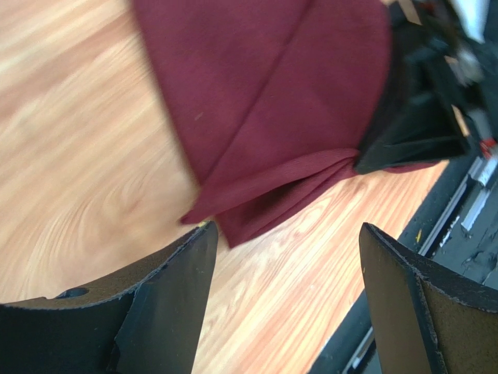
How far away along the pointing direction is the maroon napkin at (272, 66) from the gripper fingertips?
~169 millimetres

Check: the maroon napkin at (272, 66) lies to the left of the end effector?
Yes

